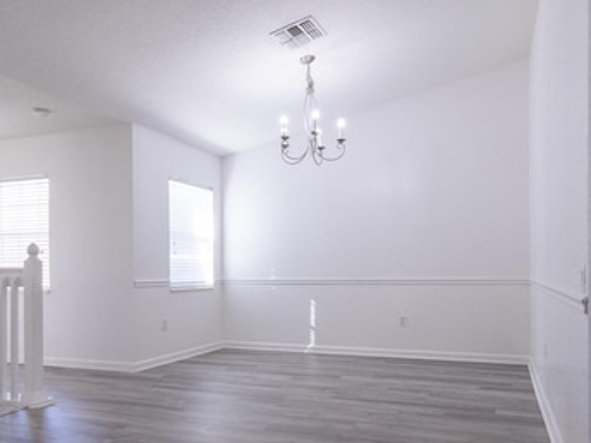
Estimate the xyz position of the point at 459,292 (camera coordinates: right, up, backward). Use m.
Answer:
(1.78, -0.79, -4.99)

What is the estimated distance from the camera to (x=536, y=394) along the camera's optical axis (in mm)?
3428

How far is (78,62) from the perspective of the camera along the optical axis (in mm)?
3678

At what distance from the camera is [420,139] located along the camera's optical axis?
5.32m

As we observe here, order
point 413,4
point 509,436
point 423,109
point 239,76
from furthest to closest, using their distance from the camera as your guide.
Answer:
point 423,109, point 239,76, point 413,4, point 509,436

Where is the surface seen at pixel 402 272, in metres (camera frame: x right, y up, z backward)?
(1.22, -0.59, -5.26)

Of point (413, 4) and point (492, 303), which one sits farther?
point (492, 303)

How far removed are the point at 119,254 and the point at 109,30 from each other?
7.30ft

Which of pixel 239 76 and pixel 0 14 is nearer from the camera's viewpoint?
pixel 0 14

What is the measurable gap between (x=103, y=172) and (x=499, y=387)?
4267 millimetres

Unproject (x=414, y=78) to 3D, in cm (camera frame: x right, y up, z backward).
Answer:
(123, 143, -497)

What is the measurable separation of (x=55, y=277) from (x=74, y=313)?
457 millimetres

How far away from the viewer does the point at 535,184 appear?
4.07 m

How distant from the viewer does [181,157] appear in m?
5.61

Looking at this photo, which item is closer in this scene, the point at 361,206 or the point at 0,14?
the point at 0,14

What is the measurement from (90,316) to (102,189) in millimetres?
1316

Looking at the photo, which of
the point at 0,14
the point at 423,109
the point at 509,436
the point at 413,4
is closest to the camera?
the point at 509,436

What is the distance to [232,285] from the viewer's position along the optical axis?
20.2 feet

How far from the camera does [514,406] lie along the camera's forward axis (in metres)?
3.18

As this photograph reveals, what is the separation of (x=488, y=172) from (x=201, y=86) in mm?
2997

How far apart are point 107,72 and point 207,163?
2.29 meters

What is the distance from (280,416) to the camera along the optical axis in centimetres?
305

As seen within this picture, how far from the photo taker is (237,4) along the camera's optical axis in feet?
10.7
